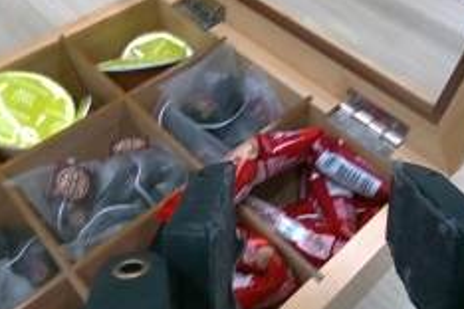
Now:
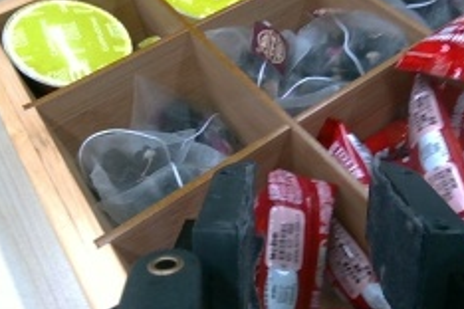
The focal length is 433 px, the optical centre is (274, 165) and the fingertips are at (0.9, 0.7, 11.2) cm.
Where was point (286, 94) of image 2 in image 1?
[86, 227]
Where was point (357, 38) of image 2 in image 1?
[148, 172]
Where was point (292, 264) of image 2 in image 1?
out of view
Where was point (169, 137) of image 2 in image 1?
out of view
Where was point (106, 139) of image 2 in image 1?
out of view
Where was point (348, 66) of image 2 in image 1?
[141, 196]
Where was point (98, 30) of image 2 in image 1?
out of view
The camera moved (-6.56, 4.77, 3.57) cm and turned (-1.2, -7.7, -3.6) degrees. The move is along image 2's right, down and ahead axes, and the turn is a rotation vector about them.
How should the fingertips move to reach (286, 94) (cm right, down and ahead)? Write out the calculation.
In image 1: (86, 227)
Lens distortion: small
Without the rotation = (86, 227) rotated by (1.2, 7.7, 3.6) degrees = (149, 206)
Parallax in x = 149 − 286 = -137 px
Pixels from centre = 149 − 274 = -125 px
Depth = (focal length × move right − pixels from centre × move ahead) / parallax = (433 × (-6.56) − (-125) × 3.57) / (-137) = (-2840.48 − (-446.25)) / (-137) = -2394.23 / (-137) = 17.5 cm
Right of the camera = (x − centre x) × depth / focal length = (286 − 274) × 17.5 / 433 = 0.5 cm
Down from the camera = (y − centre y) × depth / focal length = (94 − 165) × 17.5 / 433 = -2.9 cm
From the fingertips = (right, down, depth) − fingertips = (0.5, -2.9, 17.5) − (0.9, 0.7, 11.2) = (-0.4, -3.6, 6.3) cm
Between the fingers? no
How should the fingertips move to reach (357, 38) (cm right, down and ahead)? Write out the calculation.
In image 1: (148, 172)
Lens distortion: small
Without the rotation = (148, 172) rotated by (1.2, 7.7, 3.6) degrees = (209, 157)
Parallax in x = 209 − 357 = -148 px
Pixels from centre = 209 − 274 = -65 px
Depth = (focal length × move right − pixels from centre × move ahead) / parallax = (433 × (-6.56) − (-65) × 3.57) / (-148) = (-2840.48 − (-232.05)) / (-148) = -2608.43 / (-148) = 17.6 cm
Right of the camera = (x − centre x) × depth / focal length = (357 − 274) × 17.6 / 433 = 3.4 cm
Down from the camera = (y − centre y) × depth / focal length = (38 − 165) × 17.6 / 433 = -5.2 cm
From the fingertips = (right, down, depth) − fingertips = (3.4, -5.2, 17.6) − (0.9, 0.7, 11.2) = (2.5, -5.9, 6.4) cm
Between the fingers? no
